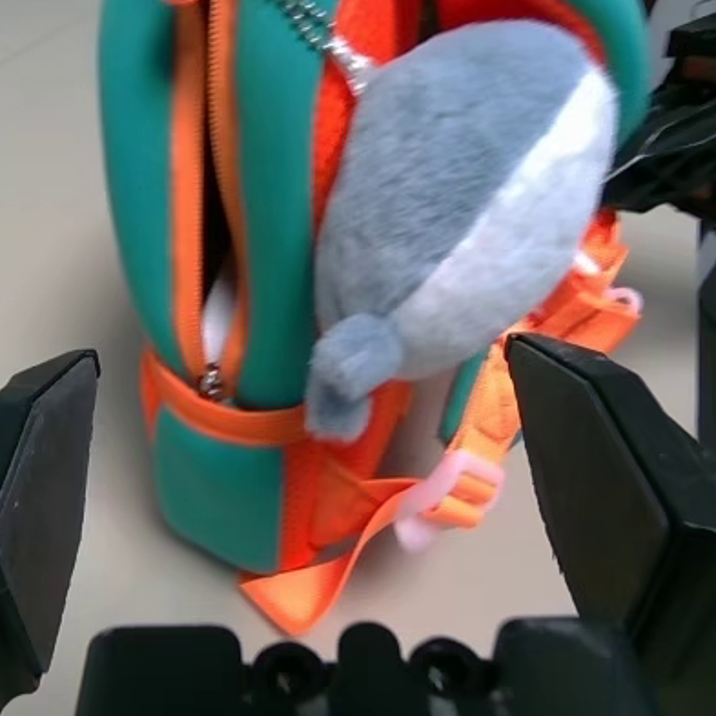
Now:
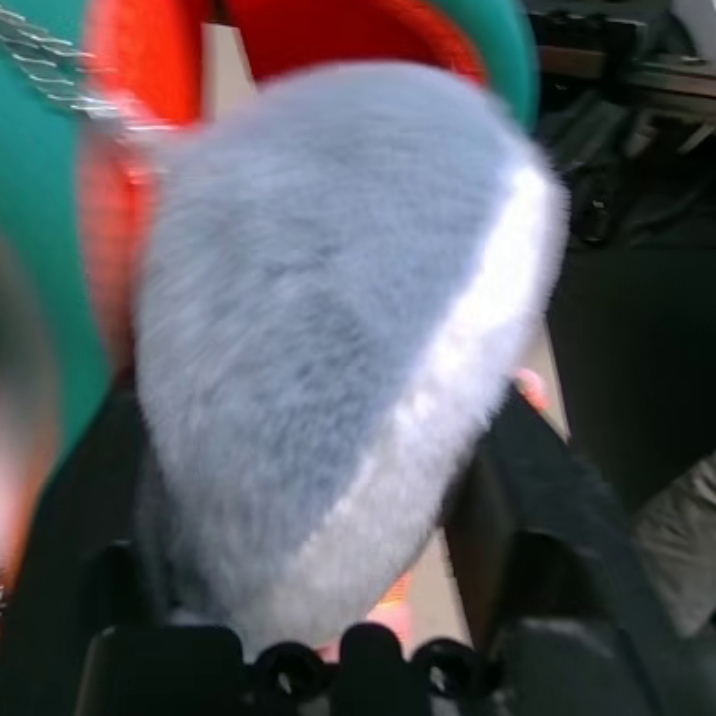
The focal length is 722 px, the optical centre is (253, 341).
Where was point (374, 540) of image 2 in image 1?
[480, 279]
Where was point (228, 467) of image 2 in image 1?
[404, 234]
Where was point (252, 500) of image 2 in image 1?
[414, 250]
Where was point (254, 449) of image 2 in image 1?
[420, 223]
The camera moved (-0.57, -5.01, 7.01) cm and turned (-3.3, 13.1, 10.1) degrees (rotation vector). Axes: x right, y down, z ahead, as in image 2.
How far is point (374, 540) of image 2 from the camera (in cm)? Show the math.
Match in image 1: (480, 279)
Lens distortion: small
Corrected for the turn = (480, 279) rotated by (3.3, -13.1, -10.1) degrees = (293, 217)
Parallax in y = 217 − 540 = -323 px
Pixels from centre = 217 − 341 = -124 px
Depth = (focal length × move down − pixels from centre × move ahead) / parallax = (722 × (-5.01) − (-124) × 7.01) / (-323) = (-3617.22 − (-869.24)) / (-323) = -2747.98 / (-323) = 8.5 cm
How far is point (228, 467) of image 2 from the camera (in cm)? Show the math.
Match in image 1: (404, 234)
Lens distortion: small
Corrected for the turn = (404, 234) rotated by (3.3, -13.1, -10.1) degrees = (214, 183)
Parallax in y = 183 − 467 = -284 px
Pixels from centre = 183 − 341 = -158 px
Depth = (focal length × move down − pixels from centre × move ahead) / parallax = (722 × (-5.01) − (-158) × 7.01) / (-284) = (-3617.22 − (-1107.58)) / (-284) = -2509.64 / (-284) = 8.8 cm
